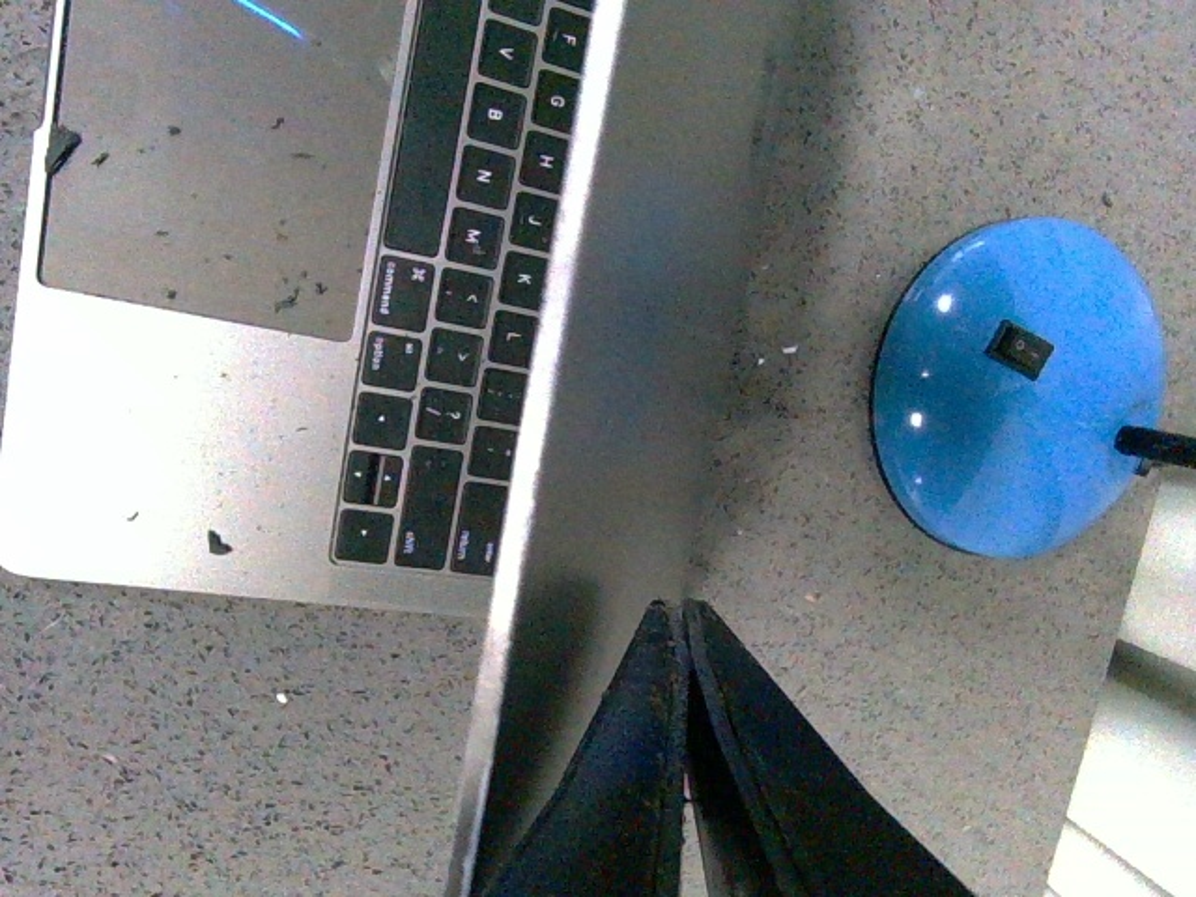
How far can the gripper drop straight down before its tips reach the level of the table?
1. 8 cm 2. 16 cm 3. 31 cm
2

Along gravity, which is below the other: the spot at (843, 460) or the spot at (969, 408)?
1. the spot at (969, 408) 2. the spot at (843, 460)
2

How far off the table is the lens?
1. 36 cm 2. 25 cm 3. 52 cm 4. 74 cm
2

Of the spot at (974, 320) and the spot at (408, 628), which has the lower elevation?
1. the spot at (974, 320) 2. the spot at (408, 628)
2

